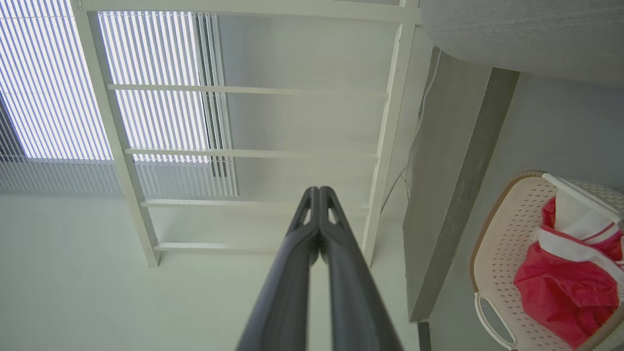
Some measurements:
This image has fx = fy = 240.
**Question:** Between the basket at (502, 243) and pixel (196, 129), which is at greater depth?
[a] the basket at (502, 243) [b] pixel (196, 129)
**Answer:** b

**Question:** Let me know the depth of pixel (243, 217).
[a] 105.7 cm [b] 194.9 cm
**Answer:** a

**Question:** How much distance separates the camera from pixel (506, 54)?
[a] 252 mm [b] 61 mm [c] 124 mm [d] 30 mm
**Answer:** a

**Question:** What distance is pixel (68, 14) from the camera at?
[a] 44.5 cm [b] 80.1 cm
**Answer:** b

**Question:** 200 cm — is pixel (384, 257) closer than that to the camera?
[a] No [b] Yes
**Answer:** b

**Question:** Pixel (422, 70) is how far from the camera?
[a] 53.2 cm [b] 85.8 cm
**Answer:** b

